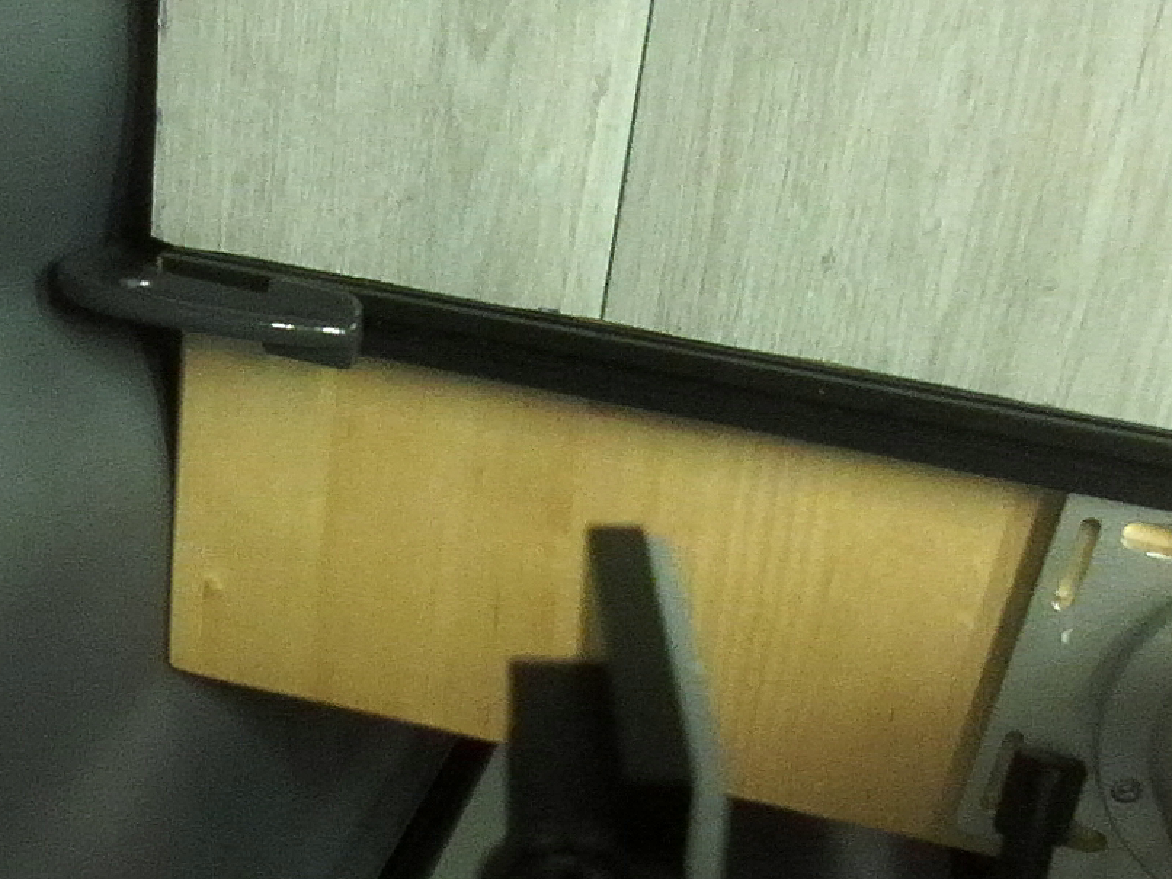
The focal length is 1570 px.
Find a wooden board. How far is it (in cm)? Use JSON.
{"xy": [394, 490], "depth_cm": 54.6}
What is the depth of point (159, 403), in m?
0.555
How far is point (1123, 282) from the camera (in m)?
0.461
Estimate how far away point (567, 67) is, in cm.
47.9
